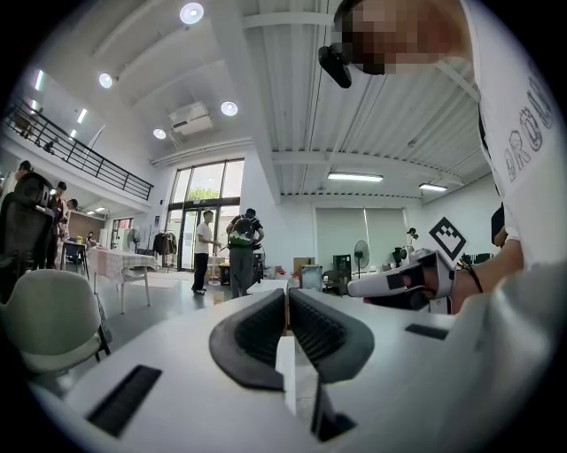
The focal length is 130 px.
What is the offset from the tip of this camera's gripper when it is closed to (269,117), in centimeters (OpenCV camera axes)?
(-19.6, -151.6, 140.4)

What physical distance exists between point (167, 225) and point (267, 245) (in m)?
4.347

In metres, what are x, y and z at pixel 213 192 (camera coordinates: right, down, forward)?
(-2.674, -1.240, 4.652)

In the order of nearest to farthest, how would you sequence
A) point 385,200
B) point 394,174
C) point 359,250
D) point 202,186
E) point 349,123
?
point 349,123 → point 394,174 → point 359,250 → point 385,200 → point 202,186

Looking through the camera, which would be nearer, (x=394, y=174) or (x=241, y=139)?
(x=394, y=174)

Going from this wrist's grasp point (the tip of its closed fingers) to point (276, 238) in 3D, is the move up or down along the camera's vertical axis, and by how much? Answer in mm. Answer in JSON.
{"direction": "down", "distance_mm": 343}

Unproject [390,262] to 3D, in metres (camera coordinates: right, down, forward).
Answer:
(3.557, 1.251, 3.687)

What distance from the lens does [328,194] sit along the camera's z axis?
4.033 metres

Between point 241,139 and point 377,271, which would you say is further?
point 241,139

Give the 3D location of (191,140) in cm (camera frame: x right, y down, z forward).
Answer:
(-400.6, -371.4, 457.2)

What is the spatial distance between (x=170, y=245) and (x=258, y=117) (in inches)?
194.98

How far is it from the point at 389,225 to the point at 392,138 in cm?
335.0

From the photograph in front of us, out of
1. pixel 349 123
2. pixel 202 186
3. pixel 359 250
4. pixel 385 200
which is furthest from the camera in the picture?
pixel 202 186

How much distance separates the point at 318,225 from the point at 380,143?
2682 mm

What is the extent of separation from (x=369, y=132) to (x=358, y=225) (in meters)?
2.988

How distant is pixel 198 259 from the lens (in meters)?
2.369

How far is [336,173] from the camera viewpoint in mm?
2294

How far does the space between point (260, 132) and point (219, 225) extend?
3.627m

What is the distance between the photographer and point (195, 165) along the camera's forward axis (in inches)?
193.99

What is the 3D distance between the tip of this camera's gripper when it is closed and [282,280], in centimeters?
183.4

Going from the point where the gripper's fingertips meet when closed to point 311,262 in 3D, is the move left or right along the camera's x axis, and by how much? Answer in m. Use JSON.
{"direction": "right", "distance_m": 0.775}

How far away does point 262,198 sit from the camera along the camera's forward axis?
4147 millimetres

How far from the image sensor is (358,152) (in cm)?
205.7

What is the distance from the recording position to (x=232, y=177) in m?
4.717

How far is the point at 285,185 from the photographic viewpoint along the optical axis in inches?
137.68

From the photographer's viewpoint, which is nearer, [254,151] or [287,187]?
[287,187]

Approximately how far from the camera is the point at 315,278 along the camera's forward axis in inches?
122.89
